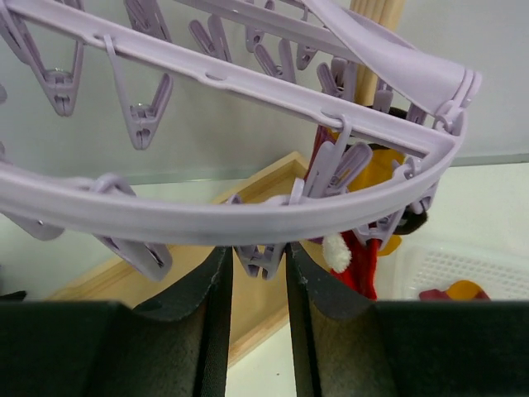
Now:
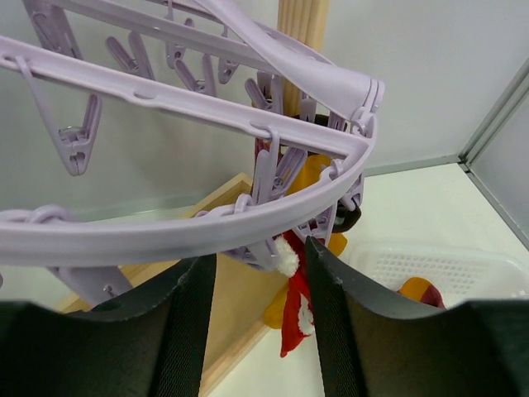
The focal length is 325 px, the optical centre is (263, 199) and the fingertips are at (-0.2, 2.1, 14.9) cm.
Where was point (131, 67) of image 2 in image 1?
[210, 50]
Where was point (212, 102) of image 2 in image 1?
[283, 87]
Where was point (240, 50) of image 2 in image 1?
[319, 35]
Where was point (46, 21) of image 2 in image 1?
[137, 3]
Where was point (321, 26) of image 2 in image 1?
[399, 2]
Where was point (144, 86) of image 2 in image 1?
[216, 67]
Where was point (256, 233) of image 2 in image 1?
[310, 229]
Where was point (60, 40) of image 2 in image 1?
[150, 18]
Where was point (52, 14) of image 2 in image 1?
out of view
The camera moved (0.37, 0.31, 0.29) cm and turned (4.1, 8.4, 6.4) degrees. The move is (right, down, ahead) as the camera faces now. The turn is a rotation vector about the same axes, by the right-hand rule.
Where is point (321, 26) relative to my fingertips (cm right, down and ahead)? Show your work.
Match in image 1: (399, 2)
Lens distortion: small
With the camera's turn undone = (399, 2) rotated by (-4.1, -8.4, -6.4) degrees = (323, 30)
Parallax in y = 30 - 26 = 4 px, too small to triangulate
Depth: about 29.7 cm
Right of the camera: about 5.4 cm
Down from the camera: about -16.0 cm
Offset = (right, down, depth) - fingertips = (5.4, -16.0, 29.7) - (-0.2, 2.1, 14.9) = (5.6, -18.1, 14.8) cm
Would closing now pinch that exact spot? no
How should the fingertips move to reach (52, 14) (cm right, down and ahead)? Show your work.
Match in image 1: out of view, so can't triangulate
Depth: about 21.7 cm
Right of the camera: about -14.3 cm
Down from the camera: about -12.5 cm
Offset = (right, down, depth) - fingertips = (-14.3, -12.5, 21.7) - (-0.2, 2.1, 14.9) = (-14.1, -14.6, 6.8) cm
Would closing now pinch that exact spot? no
